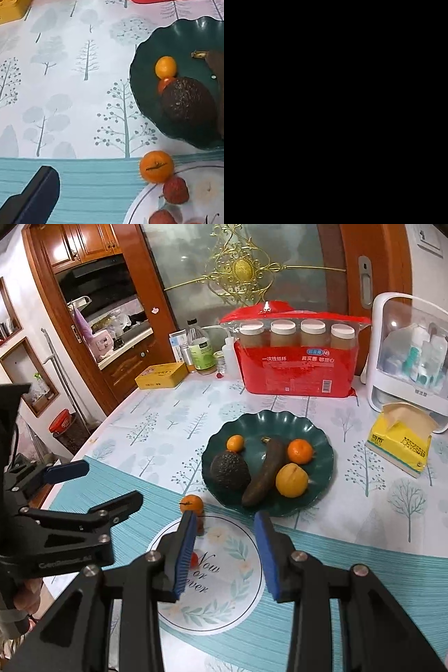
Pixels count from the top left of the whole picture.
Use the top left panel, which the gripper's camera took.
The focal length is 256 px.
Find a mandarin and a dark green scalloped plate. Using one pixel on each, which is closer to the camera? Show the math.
Mandarin: pixel (156, 166), depth ≈ 27.4 cm
Dark green scalloped plate: pixel (145, 65), depth ≈ 37.8 cm
Compare the depths: 27.4 < 37.8
Answer: mandarin
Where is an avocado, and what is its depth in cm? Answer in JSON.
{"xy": [188, 104], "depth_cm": 29.6}
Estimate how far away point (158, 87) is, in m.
0.361
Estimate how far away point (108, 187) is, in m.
0.299
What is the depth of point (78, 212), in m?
0.282
